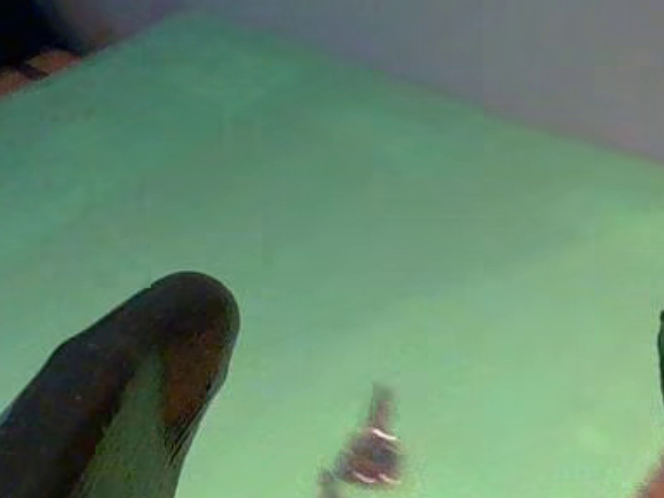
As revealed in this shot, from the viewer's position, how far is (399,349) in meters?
0.34

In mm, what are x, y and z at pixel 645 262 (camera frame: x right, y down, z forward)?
(164, 8, 351)

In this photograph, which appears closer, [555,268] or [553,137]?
[555,268]

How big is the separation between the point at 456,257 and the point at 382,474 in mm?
137

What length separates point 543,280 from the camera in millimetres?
356

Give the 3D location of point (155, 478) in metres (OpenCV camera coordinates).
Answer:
(-0.020, 0.027, 0.081)

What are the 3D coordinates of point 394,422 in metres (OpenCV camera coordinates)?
(0.028, 0.078, 0.308)

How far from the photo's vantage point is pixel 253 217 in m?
0.44

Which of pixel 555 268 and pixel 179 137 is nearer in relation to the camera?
pixel 555 268

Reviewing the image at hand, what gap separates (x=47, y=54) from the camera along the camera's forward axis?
93.3 centimetres

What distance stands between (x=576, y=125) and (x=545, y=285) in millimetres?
118

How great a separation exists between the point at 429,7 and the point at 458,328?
0.22 metres

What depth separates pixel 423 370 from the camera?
1.071ft

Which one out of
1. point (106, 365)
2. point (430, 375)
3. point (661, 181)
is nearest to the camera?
point (106, 365)

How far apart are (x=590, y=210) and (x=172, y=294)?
33.9 cm

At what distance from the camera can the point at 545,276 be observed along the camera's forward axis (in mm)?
357

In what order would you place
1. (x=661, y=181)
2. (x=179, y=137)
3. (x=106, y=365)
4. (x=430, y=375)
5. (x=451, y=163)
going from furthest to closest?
(x=179, y=137) → (x=451, y=163) → (x=661, y=181) → (x=430, y=375) → (x=106, y=365)

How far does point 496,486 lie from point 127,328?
0.758 ft

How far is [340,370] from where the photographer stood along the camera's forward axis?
336 mm

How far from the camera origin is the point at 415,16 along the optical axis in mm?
452

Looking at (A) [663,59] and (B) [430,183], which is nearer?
(A) [663,59]

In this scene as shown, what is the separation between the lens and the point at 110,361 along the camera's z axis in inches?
2.98
